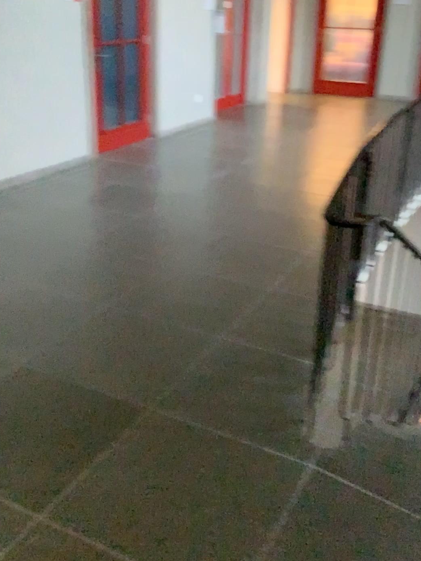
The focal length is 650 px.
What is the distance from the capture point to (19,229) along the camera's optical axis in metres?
4.47

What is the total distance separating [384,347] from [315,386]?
20.5 inches

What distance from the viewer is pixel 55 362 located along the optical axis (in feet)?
9.80

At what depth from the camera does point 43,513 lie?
7.05 ft

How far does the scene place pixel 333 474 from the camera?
7.78ft

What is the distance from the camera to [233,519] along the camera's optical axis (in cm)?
216

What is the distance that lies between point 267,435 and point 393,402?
0.68 m

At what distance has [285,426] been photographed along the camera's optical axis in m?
2.62

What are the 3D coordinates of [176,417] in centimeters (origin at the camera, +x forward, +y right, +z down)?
(266, -14, 55)

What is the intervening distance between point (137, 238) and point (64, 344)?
4.70 feet

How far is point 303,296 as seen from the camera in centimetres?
368

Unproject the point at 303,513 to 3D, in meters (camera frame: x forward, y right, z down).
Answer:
(2.19, 0.30, 0.77)

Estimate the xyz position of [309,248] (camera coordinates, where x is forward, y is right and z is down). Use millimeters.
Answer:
(4379, 669, -220)

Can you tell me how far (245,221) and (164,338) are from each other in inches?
71.4

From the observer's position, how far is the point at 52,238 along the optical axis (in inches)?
171

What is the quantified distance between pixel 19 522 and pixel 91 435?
48 centimetres

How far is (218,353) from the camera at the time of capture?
123 inches

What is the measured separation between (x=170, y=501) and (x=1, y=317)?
1.57 m
